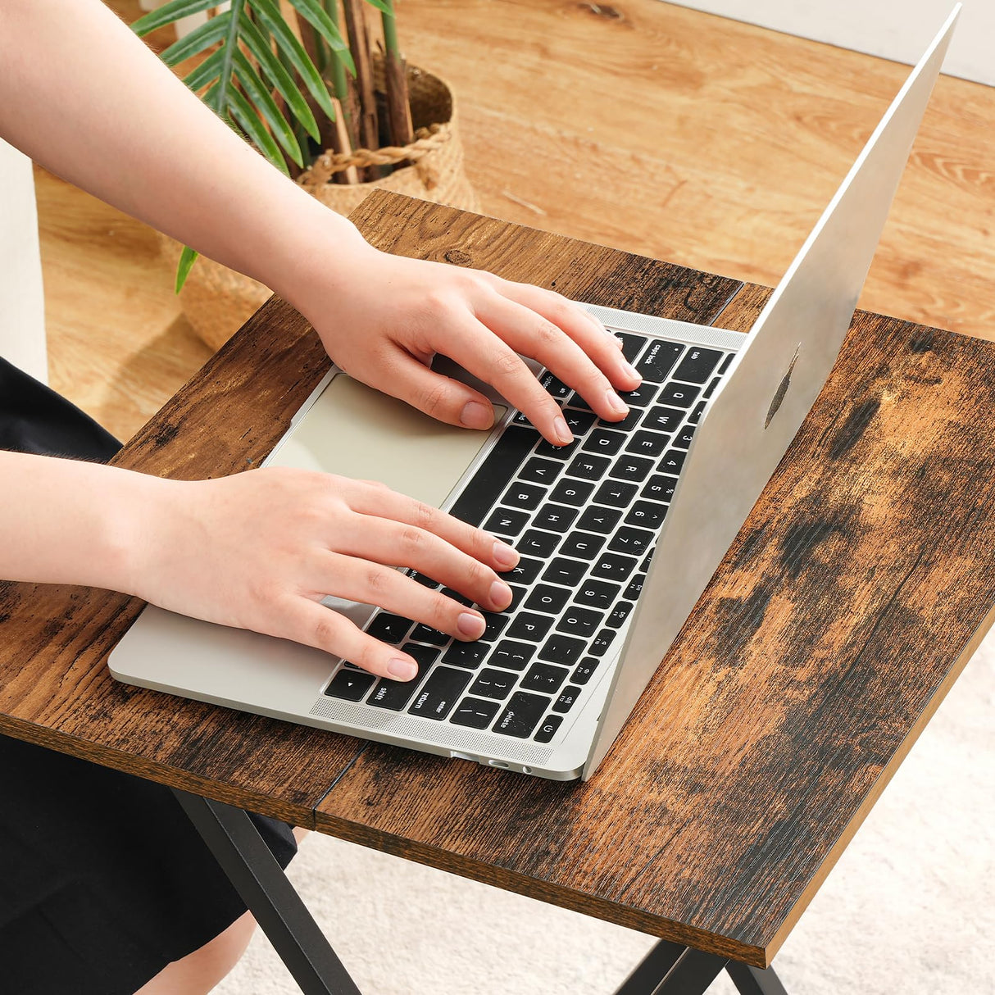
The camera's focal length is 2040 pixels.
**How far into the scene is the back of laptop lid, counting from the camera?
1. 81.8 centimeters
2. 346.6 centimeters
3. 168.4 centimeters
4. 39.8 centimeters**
1

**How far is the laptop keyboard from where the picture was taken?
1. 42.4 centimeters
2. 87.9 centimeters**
2

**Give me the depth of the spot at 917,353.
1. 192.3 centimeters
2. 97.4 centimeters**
2

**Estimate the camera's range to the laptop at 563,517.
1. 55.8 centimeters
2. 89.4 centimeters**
2

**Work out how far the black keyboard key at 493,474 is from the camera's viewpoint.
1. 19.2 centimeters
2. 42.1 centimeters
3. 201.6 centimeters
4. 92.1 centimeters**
4

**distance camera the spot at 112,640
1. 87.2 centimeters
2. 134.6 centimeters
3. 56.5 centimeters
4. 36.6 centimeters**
1

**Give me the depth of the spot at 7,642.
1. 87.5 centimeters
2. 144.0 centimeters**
1

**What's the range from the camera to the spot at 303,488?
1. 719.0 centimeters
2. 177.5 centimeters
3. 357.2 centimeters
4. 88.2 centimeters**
4

